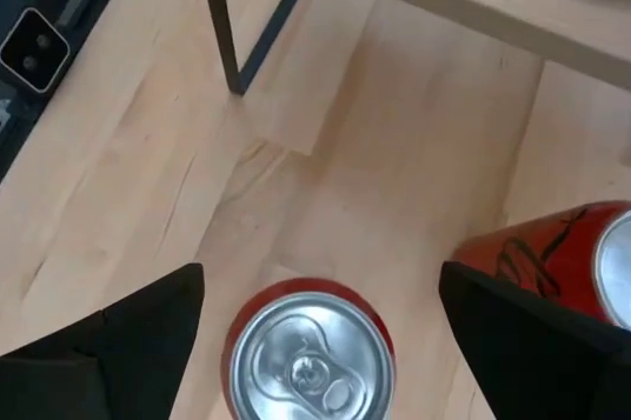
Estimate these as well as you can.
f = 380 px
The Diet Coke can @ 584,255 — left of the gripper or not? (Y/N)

N

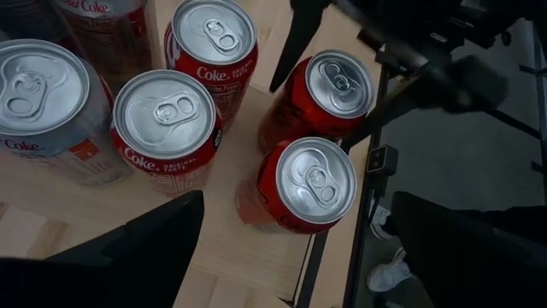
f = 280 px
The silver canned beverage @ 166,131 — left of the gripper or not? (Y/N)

Y

